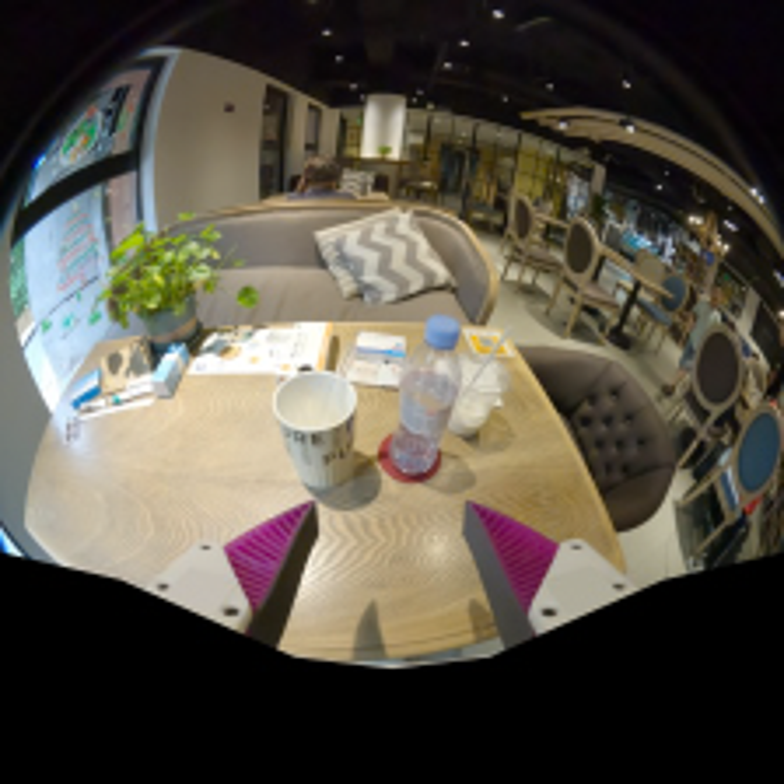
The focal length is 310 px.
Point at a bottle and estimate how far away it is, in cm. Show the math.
Location: (432, 372)
Endpoints: (401, 389), (452, 401)
Size in the image = √((452 - 401)² + (401 - 389)²) = 52 px
Actual size ≈ 4.9 cm
Depth = focal length · actual size / size in the image = 310 · 4.9 / 52 = 29.2 cm
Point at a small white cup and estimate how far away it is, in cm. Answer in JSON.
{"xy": [313, 411], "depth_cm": 36.1}
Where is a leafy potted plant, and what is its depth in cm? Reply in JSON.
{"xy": [155, 278], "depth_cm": 39.5}
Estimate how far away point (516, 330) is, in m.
2.221
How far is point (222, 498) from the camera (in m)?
0.340
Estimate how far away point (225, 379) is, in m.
0.503
